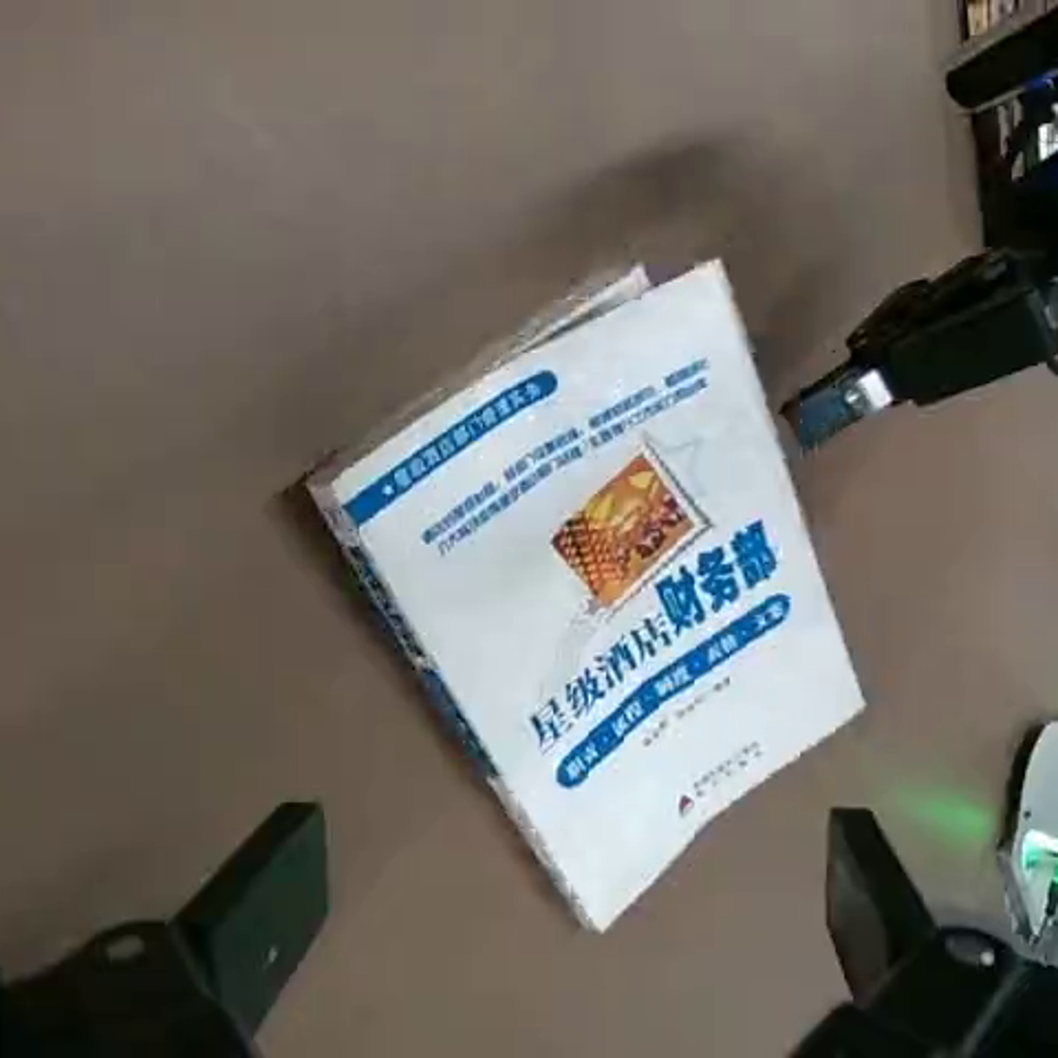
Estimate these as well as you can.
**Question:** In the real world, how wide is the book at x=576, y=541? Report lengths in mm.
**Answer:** 172 millimeters

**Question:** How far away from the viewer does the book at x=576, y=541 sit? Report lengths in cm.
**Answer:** 32.9 centimeters

